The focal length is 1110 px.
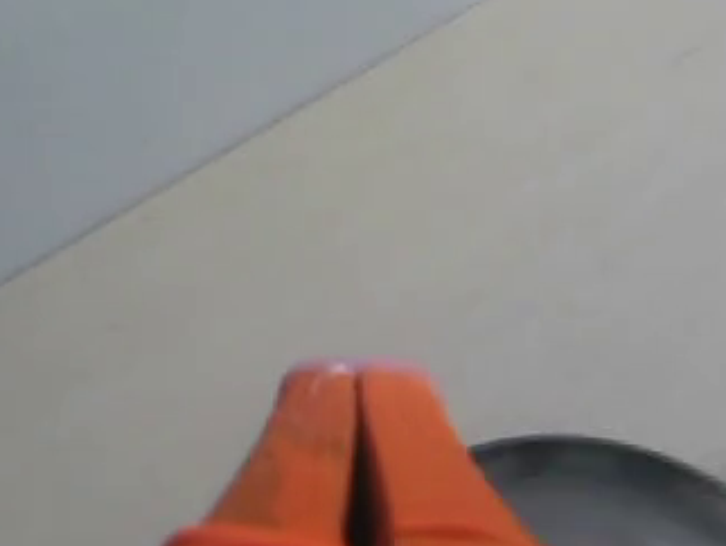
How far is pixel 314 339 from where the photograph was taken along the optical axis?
24.95 inches

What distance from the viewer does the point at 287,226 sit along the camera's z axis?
0.688 m

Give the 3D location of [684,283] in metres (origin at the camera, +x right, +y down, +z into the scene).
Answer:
(0.175, 0.005, 0.612)

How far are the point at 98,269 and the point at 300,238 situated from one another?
0.130 m

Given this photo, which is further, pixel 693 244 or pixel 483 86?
pixel 483 86

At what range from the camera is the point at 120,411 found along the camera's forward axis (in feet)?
2.062

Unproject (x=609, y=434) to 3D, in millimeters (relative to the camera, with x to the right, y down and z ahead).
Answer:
(123, 80, 568)

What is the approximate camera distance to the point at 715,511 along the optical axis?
20.71 inches

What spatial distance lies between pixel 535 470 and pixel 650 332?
104mm

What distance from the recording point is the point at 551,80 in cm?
72.4

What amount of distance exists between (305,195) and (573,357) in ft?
0.672

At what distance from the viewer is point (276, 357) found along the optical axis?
631 millimetres

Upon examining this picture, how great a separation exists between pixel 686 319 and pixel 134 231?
1.121 feet

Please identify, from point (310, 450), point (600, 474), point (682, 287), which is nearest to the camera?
point (310, 450)

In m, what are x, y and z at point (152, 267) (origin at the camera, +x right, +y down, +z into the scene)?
(-0.131, -0.004, 0.690)

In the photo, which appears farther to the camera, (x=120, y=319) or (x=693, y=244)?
(x=120, y=319)

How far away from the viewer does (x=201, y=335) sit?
0.650 meters

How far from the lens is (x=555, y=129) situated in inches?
27.40

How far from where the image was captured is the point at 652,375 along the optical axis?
1.911ft

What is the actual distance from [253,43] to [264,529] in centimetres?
62.5

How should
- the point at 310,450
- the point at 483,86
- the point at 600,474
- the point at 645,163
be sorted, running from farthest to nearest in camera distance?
the point at 483,86 > the point at 645,163 > the point at 600,474 > the point at 310,450

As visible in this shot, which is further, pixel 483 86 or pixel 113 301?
pixel 483 86

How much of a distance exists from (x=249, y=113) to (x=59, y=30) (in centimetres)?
15.3
